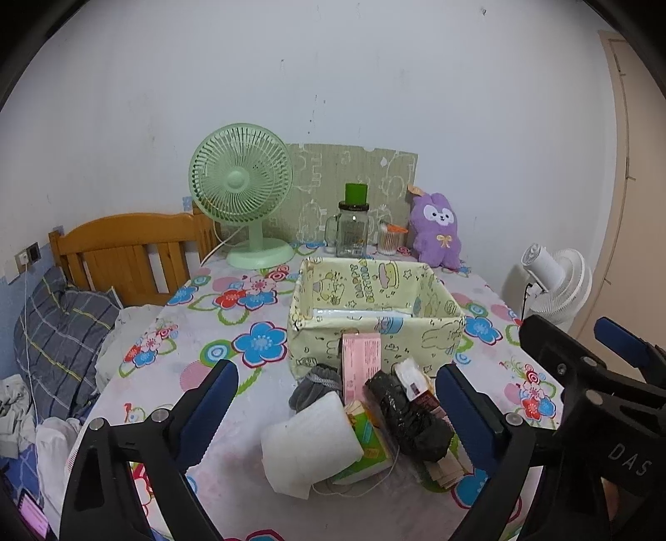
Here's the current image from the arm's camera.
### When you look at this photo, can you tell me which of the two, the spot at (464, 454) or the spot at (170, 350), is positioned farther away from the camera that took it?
the spot at (170, 350)

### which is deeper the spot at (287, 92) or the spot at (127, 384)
the spot at (287, 92)

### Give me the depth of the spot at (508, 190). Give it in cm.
66.6 cm

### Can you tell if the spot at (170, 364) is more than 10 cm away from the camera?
yes

